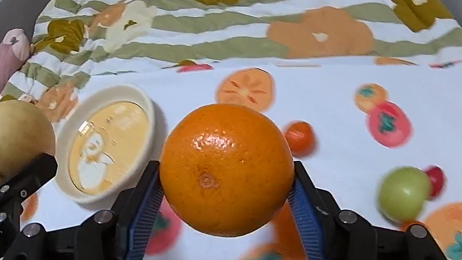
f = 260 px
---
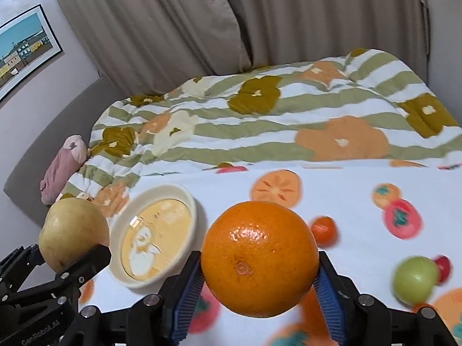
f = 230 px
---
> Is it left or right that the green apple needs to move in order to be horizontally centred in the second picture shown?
left
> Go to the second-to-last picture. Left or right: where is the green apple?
right
